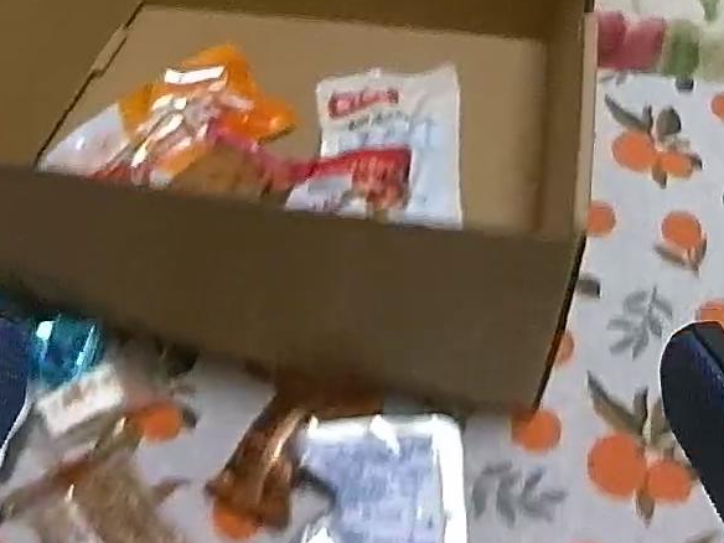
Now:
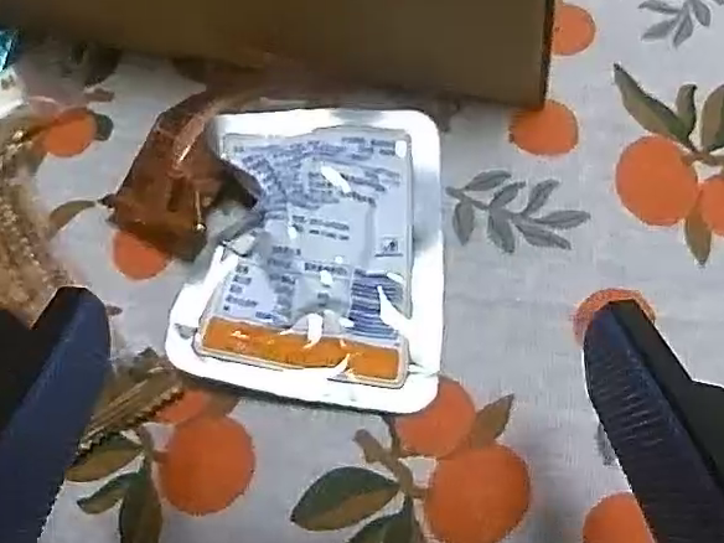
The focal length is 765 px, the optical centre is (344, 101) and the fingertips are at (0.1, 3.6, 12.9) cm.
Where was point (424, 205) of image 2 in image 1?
[451, 493]
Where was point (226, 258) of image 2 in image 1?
[312, 536]
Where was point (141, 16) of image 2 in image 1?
[215, 335]
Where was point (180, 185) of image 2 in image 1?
[270, 480]
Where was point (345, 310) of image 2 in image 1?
out of view
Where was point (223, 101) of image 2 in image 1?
[297, 412]
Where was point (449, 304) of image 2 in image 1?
out of view
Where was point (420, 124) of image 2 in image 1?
[445, 429]
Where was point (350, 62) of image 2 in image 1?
[387, 377]
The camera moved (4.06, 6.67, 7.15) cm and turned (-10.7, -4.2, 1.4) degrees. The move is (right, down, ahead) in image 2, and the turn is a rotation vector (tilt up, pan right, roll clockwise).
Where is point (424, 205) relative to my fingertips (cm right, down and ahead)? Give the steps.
Match in image 1: (451, 493)
Lens distortion: too large to triangulate
Depth: about 20.5 cm
Right of the camera = (x - centre x) * depth / focal length = (424 - 344) * 20.5 / 765 = 2.1 cm
Down from the camera = (y - centre y) * depth / focal length = (205 - 101) * 20.5 / 765 = 2.8 cm
From the fingertips = (right, down, depth) - fingertips = (2.1, 2.8, 20.5) - (0.1, 3.6, 12.9) = (2.0, -0.8, 7.6) cm
Would closing now pinch that exact spot? no
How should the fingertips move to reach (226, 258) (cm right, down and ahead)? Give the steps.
Match in image 1: (312, 536)
Lens distortion: noticeable, but triangulation still works here
Without the rotation = (312, 536) rotated by (10.7, 4.2, -1.4) degrees = (377, 363)
Shift in x = 377 - 226 = 151 px
Pixels from centre = 377 - 344 = 33 px
Depth = (focal length * move right - pixels from centre * move ahead) / shift = (765 * 4.06 - 33 * 7.15) / 151 = (3105.9 - 235.95) / 151 = 2869.95 / 151 = 19.0 cm
Right of the camera = (x - centre x) * depth / focal length = (226 - 344) * 19.0 / 765 = -2.9 cm
Down from the camera = (y - centre y) * depth / focal length = (258 - 101) * 19.0 / 765 = 3.9 cm
From the fingertips = (right, down, depth) - fingertips = (-2.9, 3.9, 19.0) - (0.1, 3.6, 12.9) = (-3.0, 0.3, 6.1) cm
Would closing now pinch that exact spot? no
